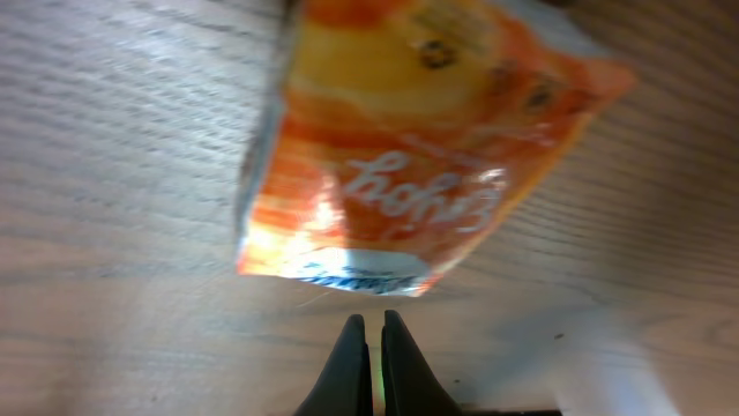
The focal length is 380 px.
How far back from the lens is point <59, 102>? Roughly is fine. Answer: 8 centimeters
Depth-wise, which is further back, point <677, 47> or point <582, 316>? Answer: point <582, 316>
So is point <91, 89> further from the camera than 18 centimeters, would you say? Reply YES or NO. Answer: NO
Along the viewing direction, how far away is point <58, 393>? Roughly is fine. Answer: 19 centimeters
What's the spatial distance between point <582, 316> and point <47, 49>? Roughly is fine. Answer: 24 centimeters
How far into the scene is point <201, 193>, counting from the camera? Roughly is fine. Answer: 10 centimeters
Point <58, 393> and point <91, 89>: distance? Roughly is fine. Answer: 20 centimeters
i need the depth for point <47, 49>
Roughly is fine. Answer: 7 centimeters
